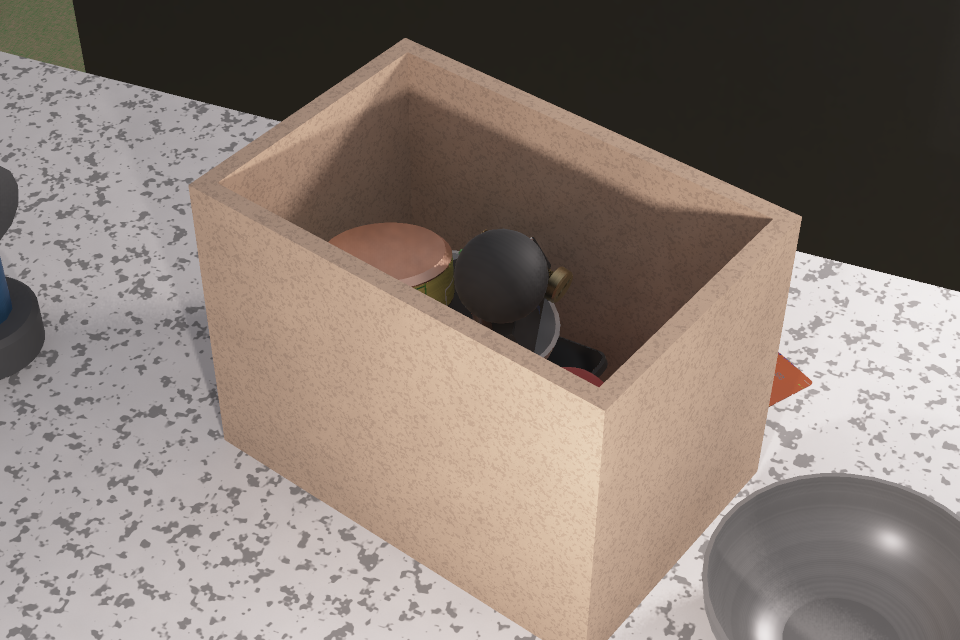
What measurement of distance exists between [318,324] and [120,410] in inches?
9.50

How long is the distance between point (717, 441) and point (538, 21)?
0.766 meters

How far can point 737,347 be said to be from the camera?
98.5 cm

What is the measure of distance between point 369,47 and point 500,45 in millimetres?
155

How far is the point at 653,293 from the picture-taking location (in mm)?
1076

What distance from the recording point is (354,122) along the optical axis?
1085mm

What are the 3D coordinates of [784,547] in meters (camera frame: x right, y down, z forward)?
(0.190, 0.142, 1.052)

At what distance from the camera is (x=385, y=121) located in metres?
1.113

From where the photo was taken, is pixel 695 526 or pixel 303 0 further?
pixel 303 0

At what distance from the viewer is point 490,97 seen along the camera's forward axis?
1072 millimetres

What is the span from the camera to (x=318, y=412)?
3.427ft

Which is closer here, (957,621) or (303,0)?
(957,621)

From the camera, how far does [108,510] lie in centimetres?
109.8

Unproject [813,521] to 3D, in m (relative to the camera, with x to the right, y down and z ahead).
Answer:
(0.209, 0.126, 1.055)

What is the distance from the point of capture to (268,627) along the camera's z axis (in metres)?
1.030

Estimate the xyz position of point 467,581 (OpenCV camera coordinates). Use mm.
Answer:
(-8, 162, 1043)

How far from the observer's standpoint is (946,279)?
5.596 ft

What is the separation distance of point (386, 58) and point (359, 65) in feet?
2.414

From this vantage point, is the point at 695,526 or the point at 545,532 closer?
the point at 545,532

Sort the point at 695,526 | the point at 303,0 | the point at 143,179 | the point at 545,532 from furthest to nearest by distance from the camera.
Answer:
the point at 303,0
the point at 143,179
the point at 695,526
the point at 545,532

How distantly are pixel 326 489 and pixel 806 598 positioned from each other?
12.30 inches

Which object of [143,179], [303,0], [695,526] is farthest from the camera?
[303,0]

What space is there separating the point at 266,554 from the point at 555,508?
0.227 meters
